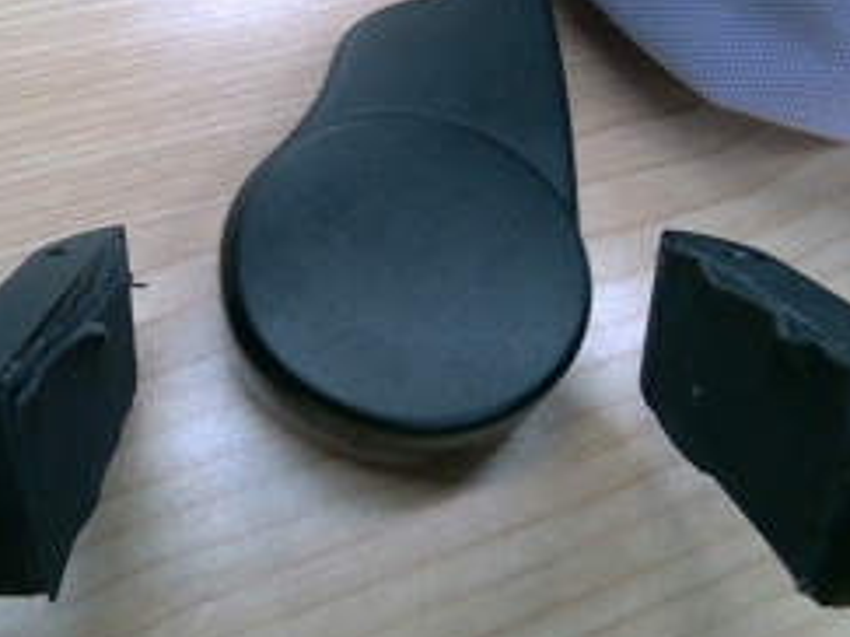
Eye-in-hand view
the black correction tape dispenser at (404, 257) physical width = 4.5 cm
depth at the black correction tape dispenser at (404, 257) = 9.4 cm
